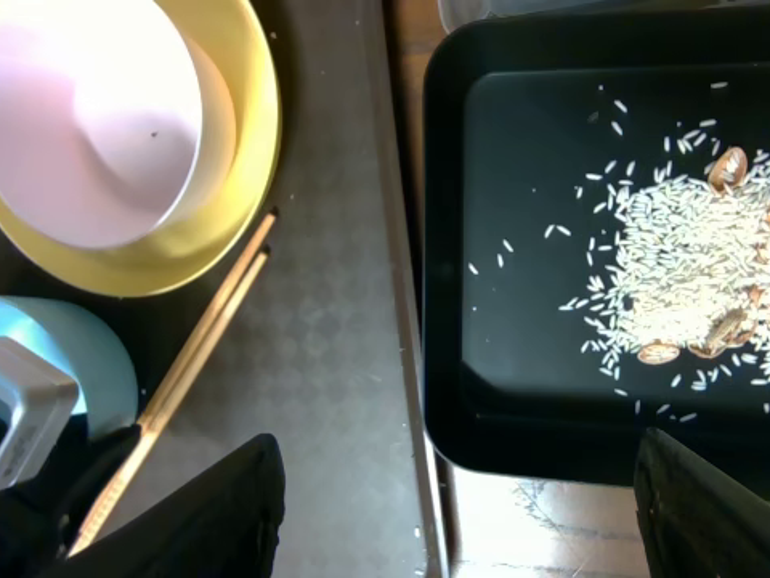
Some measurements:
Looking at the image, is the black tray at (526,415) situated on the gripper's left or right?
=> right
how far r the fingers from the yellow plate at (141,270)
Use centimetres. Roughly is fine.
=> 25
What forward distance along the approach axis separates the fingertips from the black tray in centimetres? Roughly is fine.
=> 14
